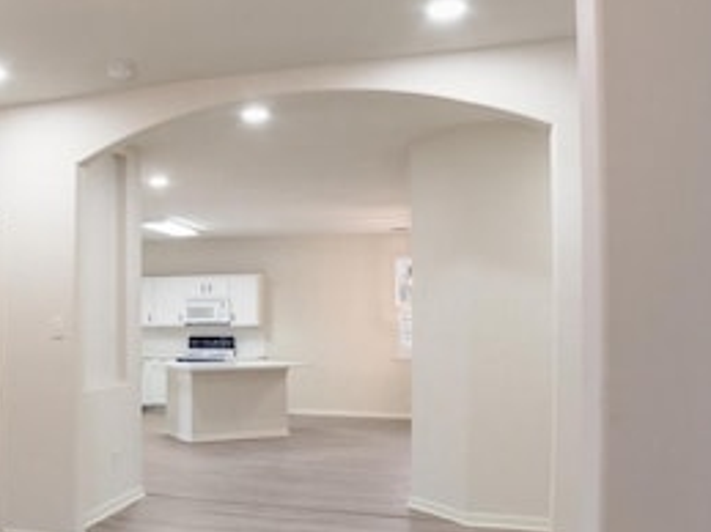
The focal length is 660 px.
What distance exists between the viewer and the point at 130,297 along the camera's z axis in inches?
204

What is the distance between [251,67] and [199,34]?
1.71 ft

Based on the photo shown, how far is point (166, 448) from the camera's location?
7608mm

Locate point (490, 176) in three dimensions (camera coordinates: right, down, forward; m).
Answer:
(0.87, -0.60, 5.46)

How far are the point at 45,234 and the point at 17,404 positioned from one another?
45.0 inches

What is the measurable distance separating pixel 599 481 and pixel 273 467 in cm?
525

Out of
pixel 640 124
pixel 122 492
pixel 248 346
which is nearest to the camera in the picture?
pixel 640 124

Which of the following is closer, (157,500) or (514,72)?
(514,72)

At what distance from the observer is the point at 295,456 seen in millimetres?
7438

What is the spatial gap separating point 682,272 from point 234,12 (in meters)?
2.23

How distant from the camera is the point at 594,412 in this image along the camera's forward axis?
206 cm

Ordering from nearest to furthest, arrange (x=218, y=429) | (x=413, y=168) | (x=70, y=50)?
(x=70, y=50), (x=413, y=168), (x=218, y=429)

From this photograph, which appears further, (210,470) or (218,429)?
(218,429)

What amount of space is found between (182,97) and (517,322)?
2.89 metres

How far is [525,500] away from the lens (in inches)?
199

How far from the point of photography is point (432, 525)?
498 cm

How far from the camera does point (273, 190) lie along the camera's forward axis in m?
7.64

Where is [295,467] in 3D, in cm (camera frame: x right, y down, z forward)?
(-67, 214, 682)

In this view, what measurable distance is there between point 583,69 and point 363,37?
65.4 inches

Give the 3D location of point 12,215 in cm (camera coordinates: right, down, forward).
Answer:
(-228, -36, 402)

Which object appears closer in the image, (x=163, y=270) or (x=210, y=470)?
(x=210, y=470)

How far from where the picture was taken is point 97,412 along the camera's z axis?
4.52 meters

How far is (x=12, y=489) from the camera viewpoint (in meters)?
3.78
